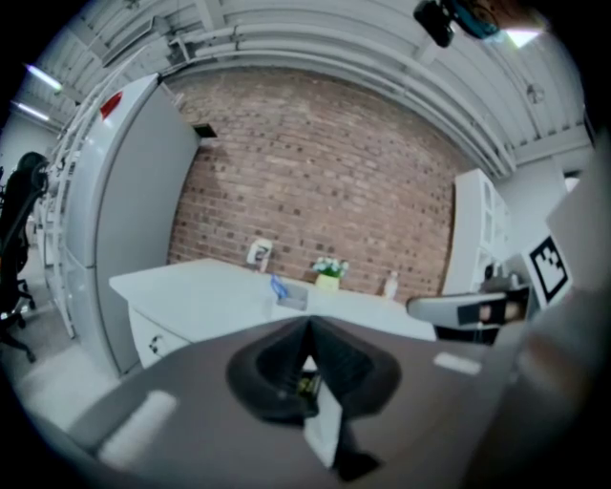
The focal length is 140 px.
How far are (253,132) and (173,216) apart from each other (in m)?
0.761

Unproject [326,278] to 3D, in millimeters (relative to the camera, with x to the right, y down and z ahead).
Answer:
(110, 181, 756)

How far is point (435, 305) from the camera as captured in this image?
0.363 feet

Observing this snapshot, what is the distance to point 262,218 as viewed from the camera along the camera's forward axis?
2.704ft

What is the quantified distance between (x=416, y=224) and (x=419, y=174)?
0.431m

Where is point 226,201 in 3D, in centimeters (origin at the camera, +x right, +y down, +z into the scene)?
(-49.0, -27.0, 80.2)

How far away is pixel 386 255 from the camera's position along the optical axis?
901 mm

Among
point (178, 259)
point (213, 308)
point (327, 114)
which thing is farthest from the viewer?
point (327, 114)

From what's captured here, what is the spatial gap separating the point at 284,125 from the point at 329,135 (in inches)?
12.70

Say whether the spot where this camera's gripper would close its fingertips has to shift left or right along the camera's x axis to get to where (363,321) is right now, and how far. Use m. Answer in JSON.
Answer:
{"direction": "right", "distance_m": 0.202}

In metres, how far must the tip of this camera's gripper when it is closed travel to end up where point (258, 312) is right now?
0.351

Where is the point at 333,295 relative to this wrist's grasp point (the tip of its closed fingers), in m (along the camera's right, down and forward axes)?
(0.132, 0.209, 0.601)

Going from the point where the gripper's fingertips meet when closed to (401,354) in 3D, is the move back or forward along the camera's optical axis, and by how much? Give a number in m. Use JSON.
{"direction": "back", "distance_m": 0.068}

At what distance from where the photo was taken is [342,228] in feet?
2.848

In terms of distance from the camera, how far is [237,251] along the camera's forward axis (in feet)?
2.674

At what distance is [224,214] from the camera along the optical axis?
0.803 meters

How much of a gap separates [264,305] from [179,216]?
0.871 m

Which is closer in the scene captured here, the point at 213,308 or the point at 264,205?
the point at 213,308

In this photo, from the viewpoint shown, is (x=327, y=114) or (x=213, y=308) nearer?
(x=213, y=308)

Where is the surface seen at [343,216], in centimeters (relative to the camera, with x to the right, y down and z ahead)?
(22.8, -17.7, 86.7)

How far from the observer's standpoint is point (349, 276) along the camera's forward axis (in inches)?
34.66

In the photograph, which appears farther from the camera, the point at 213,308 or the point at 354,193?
the point at 354,193

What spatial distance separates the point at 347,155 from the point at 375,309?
0.952 m

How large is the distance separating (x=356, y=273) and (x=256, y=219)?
2.319 feet

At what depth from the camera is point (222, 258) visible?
808mm

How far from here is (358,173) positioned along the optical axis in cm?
87.0

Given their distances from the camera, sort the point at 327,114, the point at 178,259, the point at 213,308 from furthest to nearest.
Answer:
the point at 327,114, the point at 178,259, the point at 213,308
